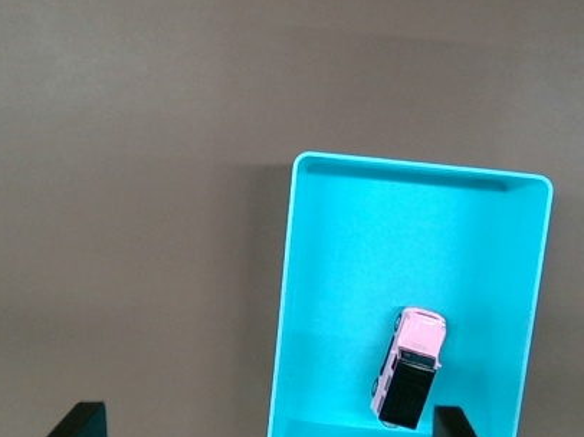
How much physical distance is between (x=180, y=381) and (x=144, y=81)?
0.339 m

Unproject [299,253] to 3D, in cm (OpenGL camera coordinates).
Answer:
(0.9, -3.9, -61.9)

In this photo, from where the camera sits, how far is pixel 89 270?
0.633m

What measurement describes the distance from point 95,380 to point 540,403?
0.509 metres

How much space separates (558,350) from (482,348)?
0.300 ft

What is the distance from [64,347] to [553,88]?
2.021 feet

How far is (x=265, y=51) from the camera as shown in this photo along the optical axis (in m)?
0.599

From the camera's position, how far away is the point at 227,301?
2.062 feet

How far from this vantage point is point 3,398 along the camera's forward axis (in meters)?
0.654

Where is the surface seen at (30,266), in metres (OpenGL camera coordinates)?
(-0.294, -0.054, -0.636)

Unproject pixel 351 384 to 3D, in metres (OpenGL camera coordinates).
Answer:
(0.068, -0.189, -0.633)

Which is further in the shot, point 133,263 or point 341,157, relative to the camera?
point 133,263

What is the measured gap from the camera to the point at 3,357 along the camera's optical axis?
25.52 inches

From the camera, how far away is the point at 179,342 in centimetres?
63.6

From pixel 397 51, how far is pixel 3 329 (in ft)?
1.778

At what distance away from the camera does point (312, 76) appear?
1.966 ft

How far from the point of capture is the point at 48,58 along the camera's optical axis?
61.2 centimetres

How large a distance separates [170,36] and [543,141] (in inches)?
16.49

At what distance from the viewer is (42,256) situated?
0.634 meters

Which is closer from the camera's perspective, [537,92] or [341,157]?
[341,157]

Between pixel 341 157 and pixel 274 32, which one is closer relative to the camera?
pixel 341 157
